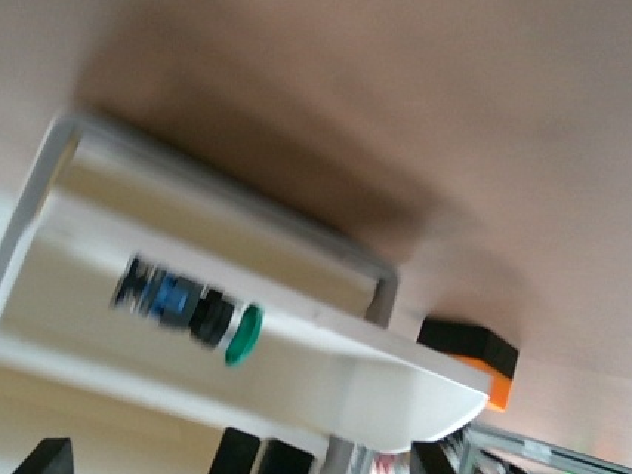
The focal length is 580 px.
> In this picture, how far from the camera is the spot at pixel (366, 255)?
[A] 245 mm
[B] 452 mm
B
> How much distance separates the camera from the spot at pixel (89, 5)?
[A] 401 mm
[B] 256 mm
B
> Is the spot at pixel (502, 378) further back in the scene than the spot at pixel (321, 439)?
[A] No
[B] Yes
B
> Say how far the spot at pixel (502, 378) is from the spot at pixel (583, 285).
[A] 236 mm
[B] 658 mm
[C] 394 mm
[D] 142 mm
A
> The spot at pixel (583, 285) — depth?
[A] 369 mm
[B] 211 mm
A
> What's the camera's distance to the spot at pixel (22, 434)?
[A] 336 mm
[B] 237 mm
A
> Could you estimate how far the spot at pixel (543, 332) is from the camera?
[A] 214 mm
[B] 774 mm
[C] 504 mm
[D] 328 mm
C
